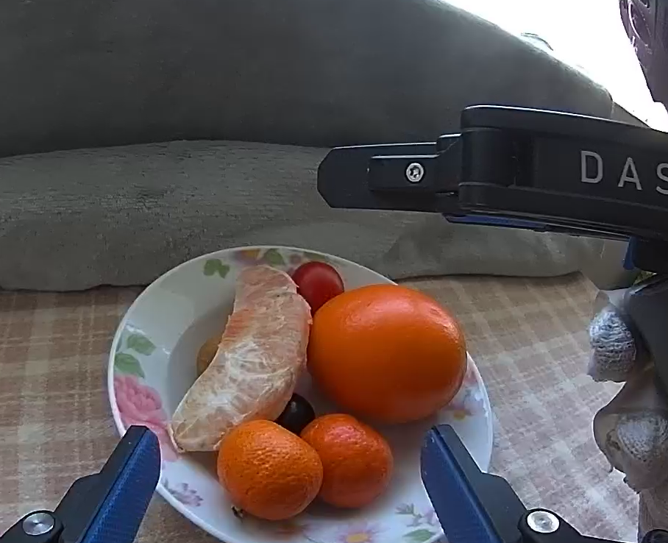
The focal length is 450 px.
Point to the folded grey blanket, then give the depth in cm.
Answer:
(153, 119), 23.7 cm

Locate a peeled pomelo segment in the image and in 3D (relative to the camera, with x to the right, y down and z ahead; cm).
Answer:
[249,362], at (-3.3, 3.5, 17.1)

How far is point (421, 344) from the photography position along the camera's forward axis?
7.34 inches

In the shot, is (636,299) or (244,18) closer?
(636,299)

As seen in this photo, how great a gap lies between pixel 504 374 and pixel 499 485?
0.216 metres

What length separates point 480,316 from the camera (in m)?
0.330

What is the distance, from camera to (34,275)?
0.207m

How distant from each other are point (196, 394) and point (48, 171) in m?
0.144

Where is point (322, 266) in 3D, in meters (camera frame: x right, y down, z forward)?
(-0.006, -0.003, 0.239)

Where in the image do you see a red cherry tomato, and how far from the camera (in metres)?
[318,282], 0.230 metres

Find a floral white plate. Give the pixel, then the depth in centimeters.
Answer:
(146,332), 19.0 centimeters

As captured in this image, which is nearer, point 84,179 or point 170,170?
point 84,179

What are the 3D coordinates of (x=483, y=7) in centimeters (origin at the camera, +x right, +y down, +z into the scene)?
(45.0, -77.5, 111.3)

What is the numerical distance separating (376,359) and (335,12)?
0.201 m

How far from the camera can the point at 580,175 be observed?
7.7 cm

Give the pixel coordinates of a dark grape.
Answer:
(296, 411)

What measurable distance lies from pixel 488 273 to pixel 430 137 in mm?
125

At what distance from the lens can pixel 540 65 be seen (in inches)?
12.72

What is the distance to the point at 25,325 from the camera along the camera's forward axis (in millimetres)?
200

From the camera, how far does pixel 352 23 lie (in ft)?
0.819

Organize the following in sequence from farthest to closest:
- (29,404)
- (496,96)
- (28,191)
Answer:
(496,96) → (28,191) → (29,404)

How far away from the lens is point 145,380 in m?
0.173
